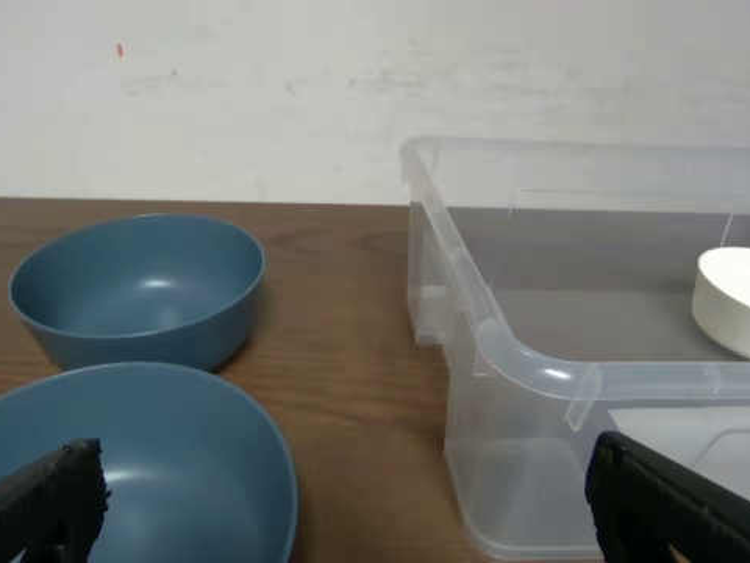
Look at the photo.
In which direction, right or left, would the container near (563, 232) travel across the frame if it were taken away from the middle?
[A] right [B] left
[A]
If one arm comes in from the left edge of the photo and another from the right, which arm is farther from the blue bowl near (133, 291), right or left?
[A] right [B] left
[A]
